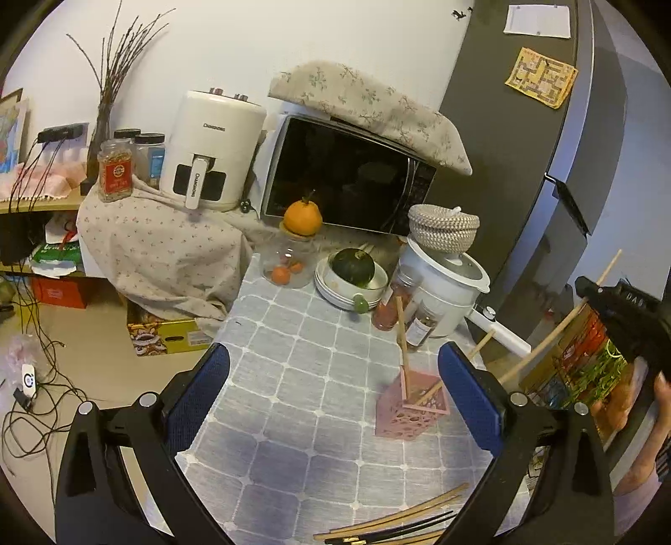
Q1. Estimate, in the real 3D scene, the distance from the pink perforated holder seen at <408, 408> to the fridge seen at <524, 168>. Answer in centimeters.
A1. They're about 73.6 cm apart.

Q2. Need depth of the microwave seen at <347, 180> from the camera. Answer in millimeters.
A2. I'd estimate 611 mm.

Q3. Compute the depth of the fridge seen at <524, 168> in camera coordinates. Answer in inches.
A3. That's 22.6 in.

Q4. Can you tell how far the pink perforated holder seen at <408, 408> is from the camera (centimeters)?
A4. Somewhere near 30.2 cm.

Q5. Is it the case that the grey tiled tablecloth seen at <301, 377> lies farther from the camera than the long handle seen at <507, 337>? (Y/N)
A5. N

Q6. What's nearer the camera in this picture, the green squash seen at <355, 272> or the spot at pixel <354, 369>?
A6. The spot at pixel <354, 369> is closer.

